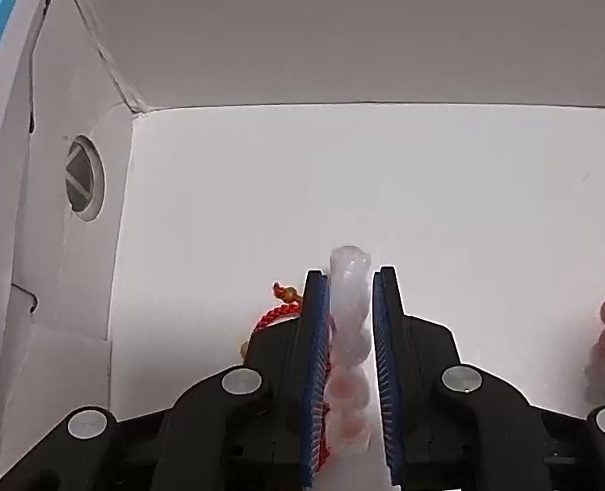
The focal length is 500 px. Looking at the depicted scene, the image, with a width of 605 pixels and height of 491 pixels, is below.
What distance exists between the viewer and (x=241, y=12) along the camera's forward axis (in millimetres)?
175

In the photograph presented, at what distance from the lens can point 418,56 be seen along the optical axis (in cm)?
20.1

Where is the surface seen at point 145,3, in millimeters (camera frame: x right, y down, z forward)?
(-62, -89, 167)

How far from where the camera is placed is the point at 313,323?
96 millimetres

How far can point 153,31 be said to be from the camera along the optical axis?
0.597 feet

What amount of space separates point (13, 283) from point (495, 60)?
0.691ft

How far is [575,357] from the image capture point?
19.4cm

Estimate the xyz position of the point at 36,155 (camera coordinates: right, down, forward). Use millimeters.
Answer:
(-88, -26, 145)

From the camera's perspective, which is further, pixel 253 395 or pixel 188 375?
pixel 188 375

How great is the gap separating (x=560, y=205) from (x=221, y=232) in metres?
0.160

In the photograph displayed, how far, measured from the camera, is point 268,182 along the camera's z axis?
22.3 cm

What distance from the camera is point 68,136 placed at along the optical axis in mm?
169

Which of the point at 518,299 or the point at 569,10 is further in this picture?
the point at 518,299

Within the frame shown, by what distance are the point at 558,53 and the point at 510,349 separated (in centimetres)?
13.6

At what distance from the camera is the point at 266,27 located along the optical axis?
0.601 feet

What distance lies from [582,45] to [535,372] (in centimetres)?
15.0

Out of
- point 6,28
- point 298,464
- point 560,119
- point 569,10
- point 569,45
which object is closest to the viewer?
point 298,464

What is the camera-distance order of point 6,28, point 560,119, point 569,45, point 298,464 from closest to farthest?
point 298,464, point 6,28, point 569,45, point 560,119

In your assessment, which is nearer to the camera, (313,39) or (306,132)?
(313,39)

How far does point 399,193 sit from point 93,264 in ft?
0.447

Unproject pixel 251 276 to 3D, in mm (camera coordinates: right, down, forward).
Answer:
(-22, 13, 210)

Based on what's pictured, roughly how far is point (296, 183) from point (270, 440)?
0.532ft

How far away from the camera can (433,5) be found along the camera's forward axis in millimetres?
171
